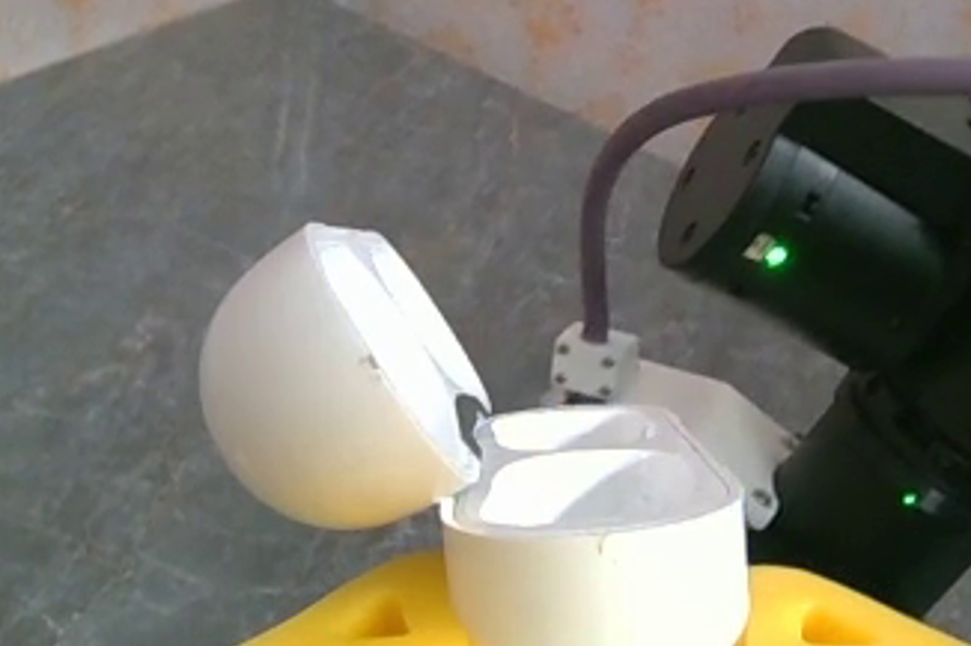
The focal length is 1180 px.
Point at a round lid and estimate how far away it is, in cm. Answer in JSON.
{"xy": [335, 370], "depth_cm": 7.3}
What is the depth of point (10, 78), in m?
0.673
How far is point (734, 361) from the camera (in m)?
0.608
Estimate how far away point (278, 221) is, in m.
0.618
